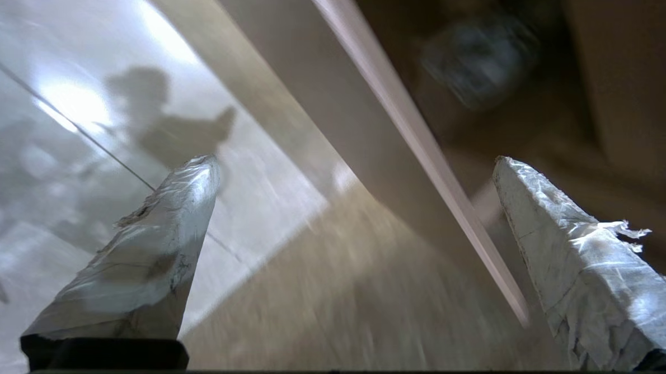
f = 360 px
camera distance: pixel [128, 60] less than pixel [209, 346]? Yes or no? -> Yes.
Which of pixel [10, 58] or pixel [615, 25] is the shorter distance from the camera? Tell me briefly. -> It's pixel [615, 25].
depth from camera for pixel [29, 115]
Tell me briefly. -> The camera is 42.4 cm from pixel [29, 115].
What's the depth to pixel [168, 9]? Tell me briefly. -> 42.9 cm or so.
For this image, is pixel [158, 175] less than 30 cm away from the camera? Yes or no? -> No.
